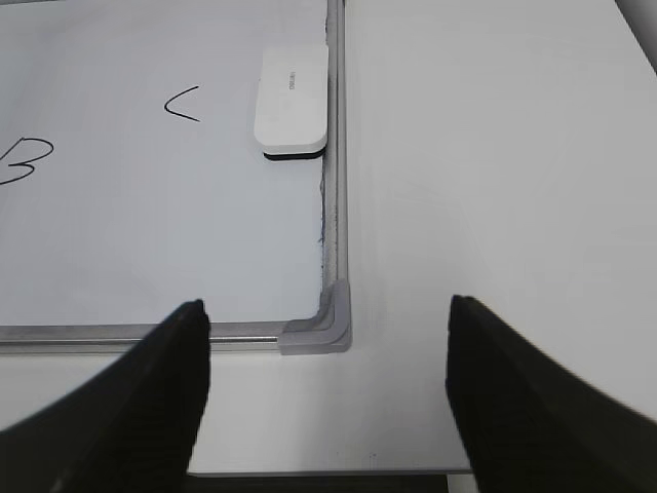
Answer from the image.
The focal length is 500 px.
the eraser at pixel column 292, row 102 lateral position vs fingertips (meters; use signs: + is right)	-0.022
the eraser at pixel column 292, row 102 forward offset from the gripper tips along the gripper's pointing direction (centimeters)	32.8
